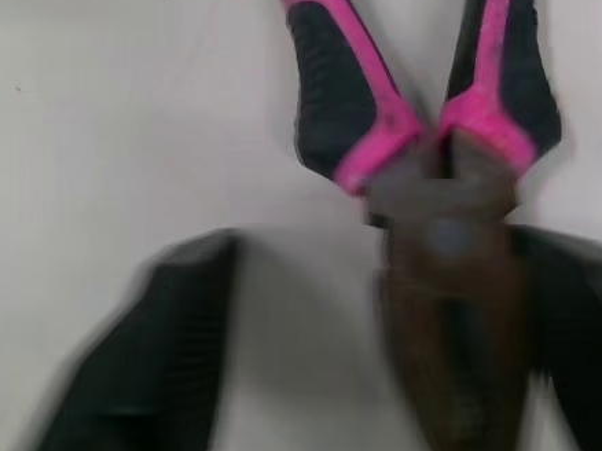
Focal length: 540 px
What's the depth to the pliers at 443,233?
8.7 centimeters, roughly.
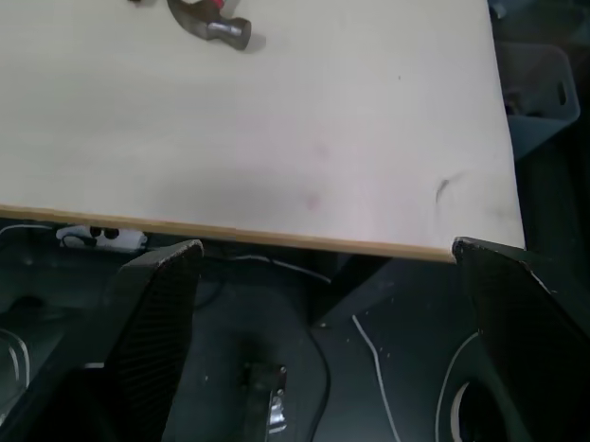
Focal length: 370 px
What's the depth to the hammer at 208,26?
25.1 centimeters, roughly.
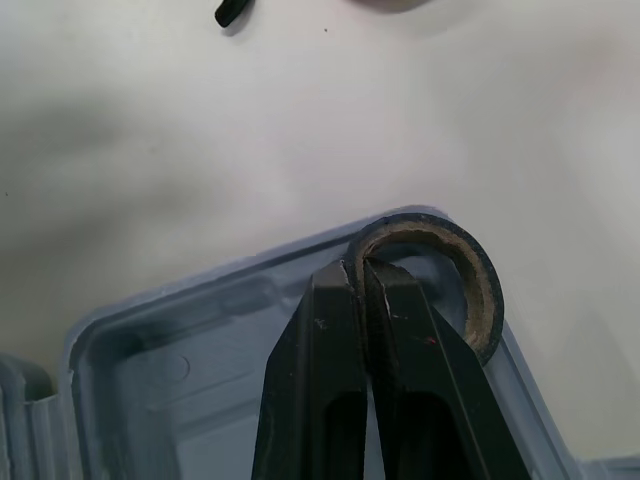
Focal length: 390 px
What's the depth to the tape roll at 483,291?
9.3 centimeters, roughly.
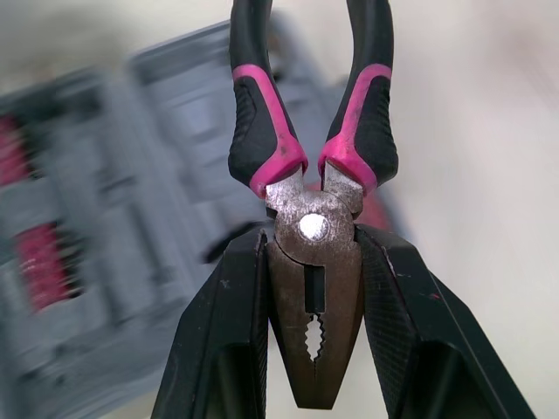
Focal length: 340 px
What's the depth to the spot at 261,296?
6.9 centimeters, roughly.
